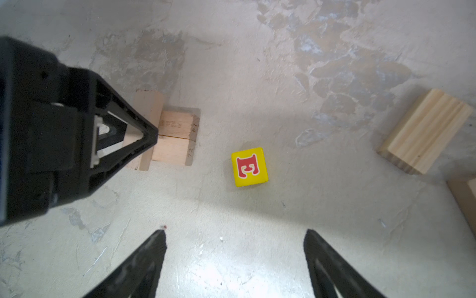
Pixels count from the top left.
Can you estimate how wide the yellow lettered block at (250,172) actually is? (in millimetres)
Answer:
About 28 mm.
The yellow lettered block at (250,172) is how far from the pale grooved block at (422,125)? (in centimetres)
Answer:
About 13.8 cm.
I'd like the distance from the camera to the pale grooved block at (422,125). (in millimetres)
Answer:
About 130 mm.
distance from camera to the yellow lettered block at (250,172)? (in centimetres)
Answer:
About 14.5 cm.
